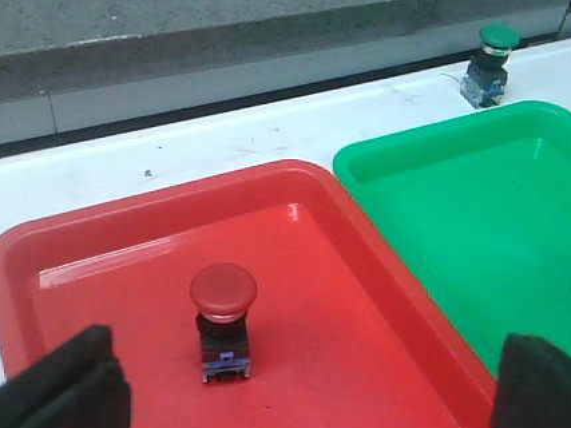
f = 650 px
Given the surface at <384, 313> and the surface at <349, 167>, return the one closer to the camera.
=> The surface at <384, 313>.
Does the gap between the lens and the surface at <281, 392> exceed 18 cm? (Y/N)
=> Y.
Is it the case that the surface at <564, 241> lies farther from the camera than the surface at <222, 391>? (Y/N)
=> Y.
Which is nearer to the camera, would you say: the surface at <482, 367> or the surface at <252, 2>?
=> The surface at <482, 367>.
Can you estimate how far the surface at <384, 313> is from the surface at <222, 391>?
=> 12.6 cm.
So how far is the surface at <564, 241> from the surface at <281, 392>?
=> 27.7 cm.
